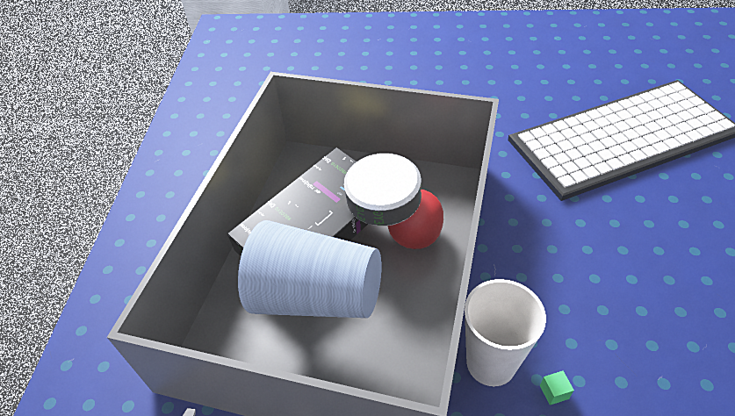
Question: Which is closer to where the photo was taken from, the cube located at <556, 387> or pixel <87, 240>? Return JSON.
Answer: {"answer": "cube located at <556, 387>"}

Question: Which is closer to where the photo was taken from, pixel <339, 121> or the cup located at <501, 325>? Return JSON.
Answer: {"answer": "cup located at <501, 325>"}

Question: Which is closer to where the photo was taken from, pixel <333, 176> or pixel <212, 382>? Return JSON.
Answer: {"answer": "pixel <212, 382>"}

Question: Which is closer to where the photo was taken from, pixel <174, 242> or pixel <603, 240>? Return JSON.
Answer: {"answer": "pixel <174, 242>"}

Question: Which is closer to where the photo was taken from, pixel <285, 290> or the can located at <383, 190>? Return JSON.
Answer: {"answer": "pixel <285, 290>"}

Question: Find the real distance, not the image one, between the cup located at <501, 325> and the cube located at <556, 387>. Report lengths in meters. Return JSON.
Answer: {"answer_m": 0.077}

